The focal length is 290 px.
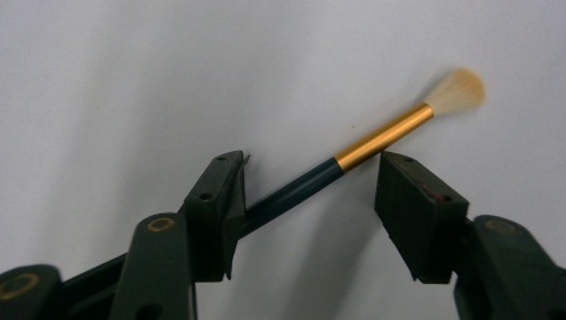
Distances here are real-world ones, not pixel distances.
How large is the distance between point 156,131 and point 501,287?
105mm

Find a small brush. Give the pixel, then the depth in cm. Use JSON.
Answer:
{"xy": [379, 138], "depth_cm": 10.1}

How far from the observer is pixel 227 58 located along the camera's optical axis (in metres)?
0.101

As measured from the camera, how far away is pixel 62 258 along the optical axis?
0.367 ft

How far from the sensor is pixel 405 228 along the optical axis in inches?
3.02

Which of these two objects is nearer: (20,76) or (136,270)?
(136,270)

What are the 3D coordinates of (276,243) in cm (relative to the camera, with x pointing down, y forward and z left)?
(3.1, 10.9, 0.2)

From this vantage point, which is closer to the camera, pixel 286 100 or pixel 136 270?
pixel 136 270

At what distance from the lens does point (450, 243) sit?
0.217ft

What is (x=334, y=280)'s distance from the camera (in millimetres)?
111

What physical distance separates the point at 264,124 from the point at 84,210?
0.076 meters

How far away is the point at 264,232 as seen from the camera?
4.28 inches

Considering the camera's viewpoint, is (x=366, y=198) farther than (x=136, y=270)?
Yes

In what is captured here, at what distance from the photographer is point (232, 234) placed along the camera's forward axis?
0.243 ft

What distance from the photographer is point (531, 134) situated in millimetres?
103

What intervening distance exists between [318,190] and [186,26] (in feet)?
0.242

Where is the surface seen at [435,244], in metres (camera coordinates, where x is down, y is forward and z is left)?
(0.019, 0.066, -0.035)

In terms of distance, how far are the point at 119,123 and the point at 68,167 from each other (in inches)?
1.03
